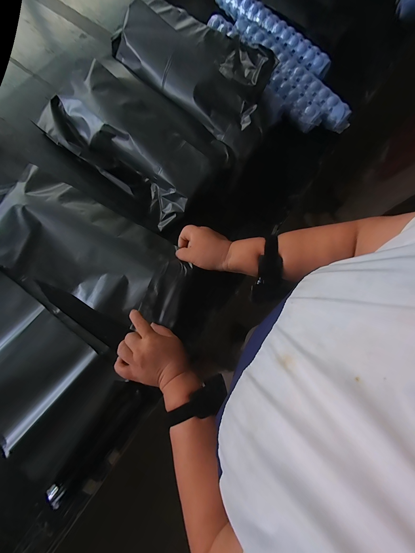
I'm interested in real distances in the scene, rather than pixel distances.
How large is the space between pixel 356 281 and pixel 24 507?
0.615 meters

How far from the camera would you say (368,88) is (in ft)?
2.602

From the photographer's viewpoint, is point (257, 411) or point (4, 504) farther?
point (4, 504)

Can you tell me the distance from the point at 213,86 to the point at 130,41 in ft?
0.675

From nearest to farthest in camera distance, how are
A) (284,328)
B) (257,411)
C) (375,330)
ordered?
1. (375,330)
2. (257,411)
3. (284,328)

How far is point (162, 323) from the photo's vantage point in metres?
0.454

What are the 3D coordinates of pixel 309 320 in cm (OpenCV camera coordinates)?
(9.7, 4.2, 22.4)

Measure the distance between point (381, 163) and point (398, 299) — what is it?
3.147ft

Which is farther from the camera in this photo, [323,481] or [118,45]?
[118,45]

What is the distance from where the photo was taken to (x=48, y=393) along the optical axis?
422 millimetres

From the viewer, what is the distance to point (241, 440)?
19.7cm

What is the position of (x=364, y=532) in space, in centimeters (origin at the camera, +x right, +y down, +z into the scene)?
(7.9, 12.8, 11.7)

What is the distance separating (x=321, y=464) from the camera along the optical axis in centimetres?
14.6

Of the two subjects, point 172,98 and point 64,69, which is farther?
point 64,69

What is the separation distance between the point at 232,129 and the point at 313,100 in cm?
24.6

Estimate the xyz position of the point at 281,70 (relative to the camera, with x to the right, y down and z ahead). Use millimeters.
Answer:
(177, -496, 562)

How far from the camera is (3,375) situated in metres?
0.424

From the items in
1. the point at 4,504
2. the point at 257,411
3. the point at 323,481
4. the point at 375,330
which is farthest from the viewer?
the point at 4,504

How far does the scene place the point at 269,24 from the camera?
59.4cm

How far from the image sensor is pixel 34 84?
1.877ft

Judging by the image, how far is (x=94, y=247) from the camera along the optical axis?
44.7 cm

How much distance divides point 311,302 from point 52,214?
0.466m

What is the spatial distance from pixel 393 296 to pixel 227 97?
18.71 inches
